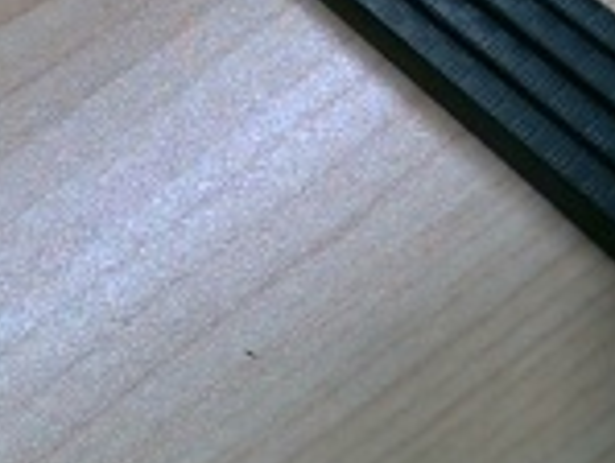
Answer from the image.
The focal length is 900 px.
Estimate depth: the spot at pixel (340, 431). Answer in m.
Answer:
About 0.094m
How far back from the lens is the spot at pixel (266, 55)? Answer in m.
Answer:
About 0.107m
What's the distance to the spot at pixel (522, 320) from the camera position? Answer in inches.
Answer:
About 4.0in
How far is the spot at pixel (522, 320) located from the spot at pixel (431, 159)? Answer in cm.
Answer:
About 2.0cm
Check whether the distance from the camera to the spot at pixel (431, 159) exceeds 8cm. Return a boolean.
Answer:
True
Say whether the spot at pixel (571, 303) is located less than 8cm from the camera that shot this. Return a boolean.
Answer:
False
